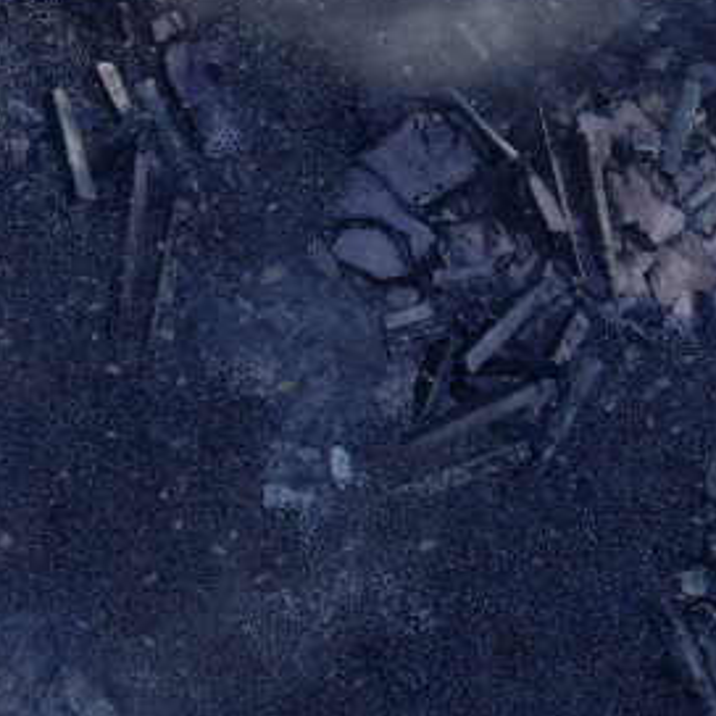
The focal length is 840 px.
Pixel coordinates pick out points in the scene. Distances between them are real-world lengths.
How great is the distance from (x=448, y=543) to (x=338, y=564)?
1.10 metres

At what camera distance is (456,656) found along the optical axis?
7.39m

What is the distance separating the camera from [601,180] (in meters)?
9.30

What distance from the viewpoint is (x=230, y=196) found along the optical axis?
25.5ft

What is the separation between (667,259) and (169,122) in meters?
5.69

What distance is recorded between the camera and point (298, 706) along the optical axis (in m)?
6.62

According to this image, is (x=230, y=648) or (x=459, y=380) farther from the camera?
(x=459, y=380)

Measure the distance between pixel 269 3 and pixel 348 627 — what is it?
5.98m

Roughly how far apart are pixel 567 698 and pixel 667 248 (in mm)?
4862

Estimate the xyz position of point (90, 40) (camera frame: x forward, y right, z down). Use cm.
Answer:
(741, -255, -303)

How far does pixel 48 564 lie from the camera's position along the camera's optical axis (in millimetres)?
6311

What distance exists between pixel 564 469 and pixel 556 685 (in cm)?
169

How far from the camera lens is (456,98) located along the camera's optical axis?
886 cm

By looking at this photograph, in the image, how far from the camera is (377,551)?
7.24 meters

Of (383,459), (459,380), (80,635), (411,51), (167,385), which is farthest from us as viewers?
(411,51)

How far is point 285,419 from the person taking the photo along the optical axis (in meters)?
7.49

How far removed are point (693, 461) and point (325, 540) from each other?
12.1ft

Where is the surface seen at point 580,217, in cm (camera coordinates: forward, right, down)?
(945, 236, -160)

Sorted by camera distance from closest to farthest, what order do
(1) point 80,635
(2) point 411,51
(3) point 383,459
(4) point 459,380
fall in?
(1) point 80,635 < (3) point 383,459 < (4) point 459,380 < (2) point 411,51

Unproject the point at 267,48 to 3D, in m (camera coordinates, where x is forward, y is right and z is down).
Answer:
(8.33, -0.95, -3.23)

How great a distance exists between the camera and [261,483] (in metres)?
7.25

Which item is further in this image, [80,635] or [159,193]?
[159,193]

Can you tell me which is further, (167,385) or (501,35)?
(501,35)
